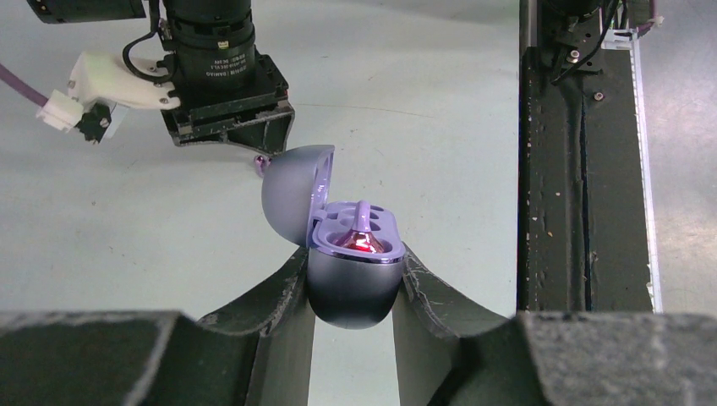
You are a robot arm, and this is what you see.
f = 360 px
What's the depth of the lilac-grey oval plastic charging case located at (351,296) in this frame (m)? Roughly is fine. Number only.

0.10

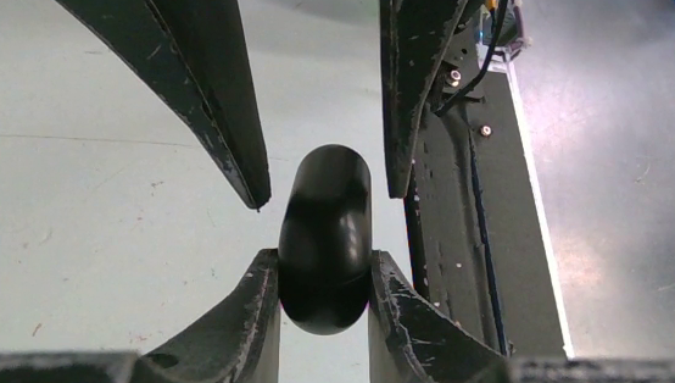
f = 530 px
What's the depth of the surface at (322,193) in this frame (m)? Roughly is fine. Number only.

0.13

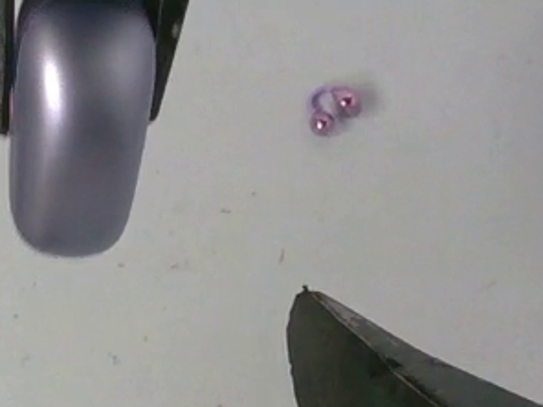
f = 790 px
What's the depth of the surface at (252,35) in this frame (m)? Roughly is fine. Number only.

0.45

